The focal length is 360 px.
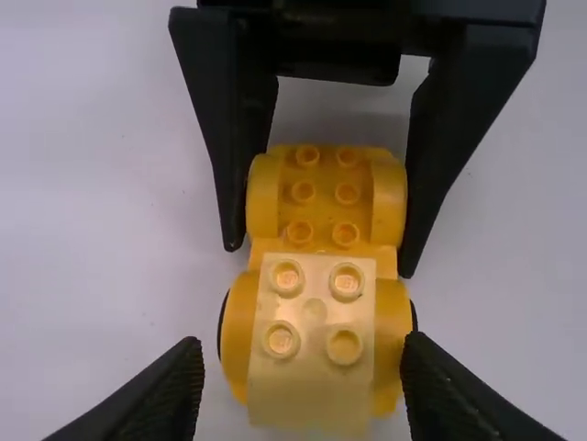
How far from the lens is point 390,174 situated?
0.123 metres

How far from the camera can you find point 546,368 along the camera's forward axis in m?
0.123

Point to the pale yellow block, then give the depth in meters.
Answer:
(313, 394), 0.089 meters

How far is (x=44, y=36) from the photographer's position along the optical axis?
0.714 ft

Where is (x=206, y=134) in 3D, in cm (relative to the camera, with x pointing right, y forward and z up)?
(-3.0, 11.5, 2.9)

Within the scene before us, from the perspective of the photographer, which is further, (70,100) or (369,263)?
(70,100)

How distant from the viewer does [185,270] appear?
147mm

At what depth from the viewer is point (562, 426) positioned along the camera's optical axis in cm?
11.5

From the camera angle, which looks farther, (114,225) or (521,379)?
(114,225)

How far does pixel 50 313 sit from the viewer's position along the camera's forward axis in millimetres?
142

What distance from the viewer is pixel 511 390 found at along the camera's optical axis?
120 mm

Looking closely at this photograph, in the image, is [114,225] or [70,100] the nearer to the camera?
[114,225]

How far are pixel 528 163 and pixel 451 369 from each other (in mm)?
125

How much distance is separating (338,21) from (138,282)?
0.121 m

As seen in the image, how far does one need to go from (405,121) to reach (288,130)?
57mm

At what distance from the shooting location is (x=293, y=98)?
7.16 inches

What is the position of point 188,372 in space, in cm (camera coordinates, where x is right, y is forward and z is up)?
(-2.6, 8.2, -3.4)

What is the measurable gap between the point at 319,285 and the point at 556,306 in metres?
0.097
